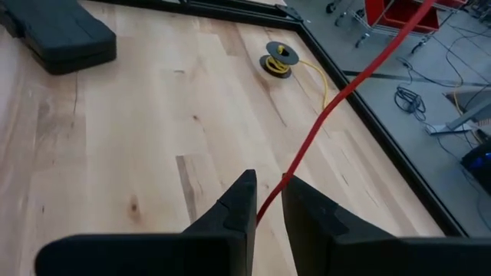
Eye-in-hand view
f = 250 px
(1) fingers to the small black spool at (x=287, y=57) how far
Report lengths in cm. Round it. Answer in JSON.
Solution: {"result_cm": 40}
